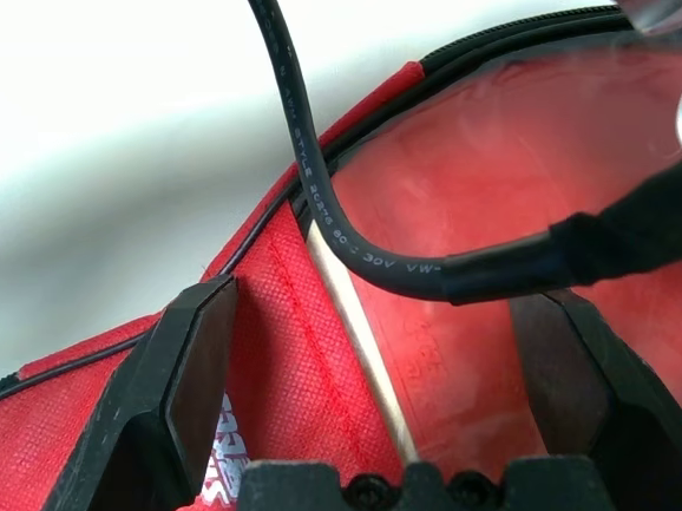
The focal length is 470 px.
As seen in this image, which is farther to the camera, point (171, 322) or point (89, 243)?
point (89, 243)

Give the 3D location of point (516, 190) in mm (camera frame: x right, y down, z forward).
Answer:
(47, -18, 127)

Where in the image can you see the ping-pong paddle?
(494, 182)

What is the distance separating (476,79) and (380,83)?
28 millimetres

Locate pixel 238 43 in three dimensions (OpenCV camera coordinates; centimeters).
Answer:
(-3.4, -7.0, 15.2)

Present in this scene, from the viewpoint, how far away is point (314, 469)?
61 mm

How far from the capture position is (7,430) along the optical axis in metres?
0.131

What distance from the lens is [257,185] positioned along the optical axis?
0.141 meters

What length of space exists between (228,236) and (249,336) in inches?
1.33

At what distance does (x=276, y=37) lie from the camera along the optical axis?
0.105 meters

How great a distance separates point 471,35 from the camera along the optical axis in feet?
0.462

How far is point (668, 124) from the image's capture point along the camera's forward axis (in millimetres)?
126

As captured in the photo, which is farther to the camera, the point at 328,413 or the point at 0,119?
the point at 0,119

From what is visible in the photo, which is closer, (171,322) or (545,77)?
(171,322)

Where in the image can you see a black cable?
[303,158]

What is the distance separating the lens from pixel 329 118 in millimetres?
143

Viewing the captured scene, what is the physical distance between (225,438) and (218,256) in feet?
0.159

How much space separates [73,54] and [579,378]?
181mm

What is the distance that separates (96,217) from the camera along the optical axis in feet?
0.475
